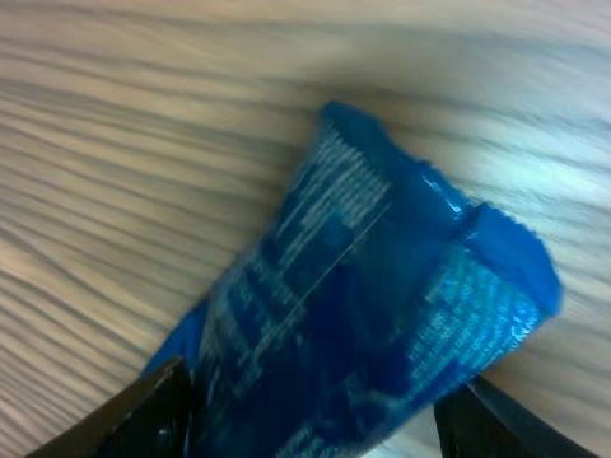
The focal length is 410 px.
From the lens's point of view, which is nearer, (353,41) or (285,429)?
(285,429)

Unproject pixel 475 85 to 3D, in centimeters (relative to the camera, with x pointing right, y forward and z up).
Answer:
(3.8, 9.2, 3.2)

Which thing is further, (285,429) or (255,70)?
(255,70)

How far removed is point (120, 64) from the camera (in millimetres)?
110

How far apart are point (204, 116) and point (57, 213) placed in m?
0.05

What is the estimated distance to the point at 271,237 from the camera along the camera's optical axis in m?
0.09

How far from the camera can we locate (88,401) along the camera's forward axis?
0.400ft

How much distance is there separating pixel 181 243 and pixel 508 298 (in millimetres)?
81

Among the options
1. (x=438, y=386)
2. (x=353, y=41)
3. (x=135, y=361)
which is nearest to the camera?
(x=438, y=386)

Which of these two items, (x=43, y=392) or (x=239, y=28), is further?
(x=43, y=392)

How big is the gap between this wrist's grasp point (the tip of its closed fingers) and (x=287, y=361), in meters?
0.02

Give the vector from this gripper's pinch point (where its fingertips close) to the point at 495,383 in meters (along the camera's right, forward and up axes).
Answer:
(0.044, 0.001, -0.002)

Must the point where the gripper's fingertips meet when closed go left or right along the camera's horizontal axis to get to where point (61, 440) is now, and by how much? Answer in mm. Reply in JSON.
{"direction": "left", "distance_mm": 37}

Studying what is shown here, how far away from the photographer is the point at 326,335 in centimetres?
7.0

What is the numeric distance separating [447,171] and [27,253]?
0.12m

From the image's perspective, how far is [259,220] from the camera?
0.10 meters

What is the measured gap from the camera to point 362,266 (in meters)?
0.07

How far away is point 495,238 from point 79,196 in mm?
108

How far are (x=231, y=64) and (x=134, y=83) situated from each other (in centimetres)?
2.8

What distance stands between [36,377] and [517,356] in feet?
0.44

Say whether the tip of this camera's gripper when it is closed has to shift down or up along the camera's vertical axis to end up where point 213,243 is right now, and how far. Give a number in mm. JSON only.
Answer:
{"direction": "up", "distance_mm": 31}

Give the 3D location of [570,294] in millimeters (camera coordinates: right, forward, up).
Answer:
(60, 91, -15)

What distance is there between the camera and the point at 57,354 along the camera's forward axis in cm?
12.3

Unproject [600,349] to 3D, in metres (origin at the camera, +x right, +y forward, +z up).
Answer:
(0.066, 0.091, -0.027)

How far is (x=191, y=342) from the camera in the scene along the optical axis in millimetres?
102

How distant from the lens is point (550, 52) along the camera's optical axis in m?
0.09

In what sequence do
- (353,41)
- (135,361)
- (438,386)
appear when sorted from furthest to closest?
(135,361) → (353,41) → (438,386)
